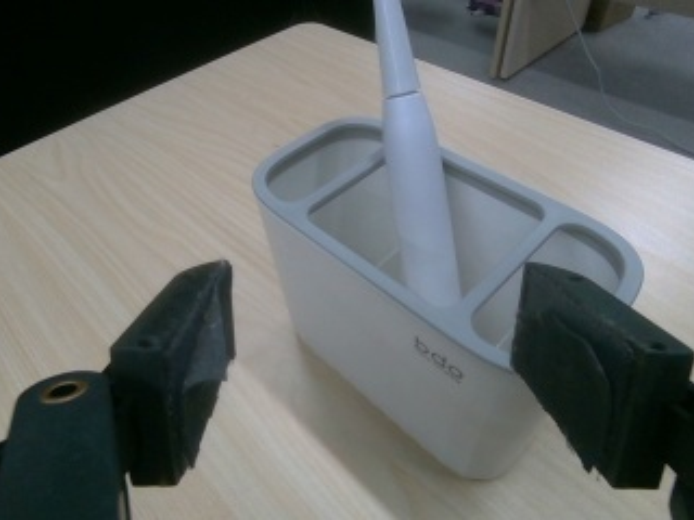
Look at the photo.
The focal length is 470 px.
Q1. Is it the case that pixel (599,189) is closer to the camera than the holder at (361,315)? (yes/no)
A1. no

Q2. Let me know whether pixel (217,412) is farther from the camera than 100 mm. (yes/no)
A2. yes

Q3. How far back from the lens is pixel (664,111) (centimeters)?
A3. roughly 127 cm

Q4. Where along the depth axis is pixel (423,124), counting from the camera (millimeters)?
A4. roughly 192 mm

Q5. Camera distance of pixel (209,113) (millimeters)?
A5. roughly 453 mm

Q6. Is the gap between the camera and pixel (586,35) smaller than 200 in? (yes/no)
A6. yes

